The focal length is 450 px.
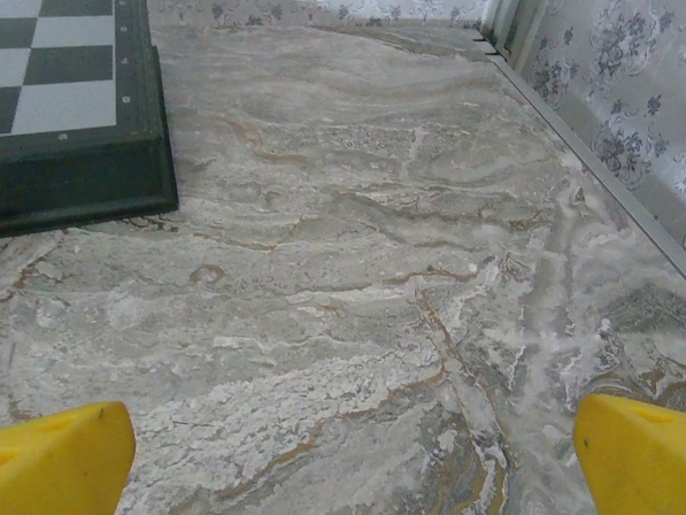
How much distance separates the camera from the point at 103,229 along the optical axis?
211mm

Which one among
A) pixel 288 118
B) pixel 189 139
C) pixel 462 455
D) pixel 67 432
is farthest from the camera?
pixel 288 118

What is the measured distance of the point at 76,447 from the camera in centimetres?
7.9

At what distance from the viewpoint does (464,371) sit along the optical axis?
178 mm

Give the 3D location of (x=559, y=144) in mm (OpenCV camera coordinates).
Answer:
(143, -75, 293)

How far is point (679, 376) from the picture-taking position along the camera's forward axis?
0.184m

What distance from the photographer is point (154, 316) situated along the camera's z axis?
0.600ft

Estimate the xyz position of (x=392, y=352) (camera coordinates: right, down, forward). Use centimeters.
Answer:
(2.0, 3.8, 18.1)

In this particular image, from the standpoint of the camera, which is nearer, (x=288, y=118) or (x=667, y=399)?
(x=667, y=399)

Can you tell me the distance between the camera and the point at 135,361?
0.556 feet

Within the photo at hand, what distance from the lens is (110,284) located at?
0.627ft

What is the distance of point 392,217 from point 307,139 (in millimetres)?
80

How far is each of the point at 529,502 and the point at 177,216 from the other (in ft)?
0.622

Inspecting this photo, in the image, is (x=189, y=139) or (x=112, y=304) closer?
(x=112, y=304)

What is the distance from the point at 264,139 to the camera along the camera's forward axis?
10.54 inches

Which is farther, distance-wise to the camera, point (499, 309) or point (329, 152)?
point (329, 152)

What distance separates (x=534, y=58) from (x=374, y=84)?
0.707ft

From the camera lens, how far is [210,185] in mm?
237

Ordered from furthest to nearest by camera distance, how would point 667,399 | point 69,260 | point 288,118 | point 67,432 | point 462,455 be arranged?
point 288,118 → point 69,260 → point 667,399 → point 462,455 → point 67,432

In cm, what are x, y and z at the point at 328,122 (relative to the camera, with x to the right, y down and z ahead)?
(-0.9, -8.6, 28.6)

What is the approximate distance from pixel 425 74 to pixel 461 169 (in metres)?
0.118

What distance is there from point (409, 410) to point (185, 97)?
241 millimetres

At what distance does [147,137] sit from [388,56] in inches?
9.06
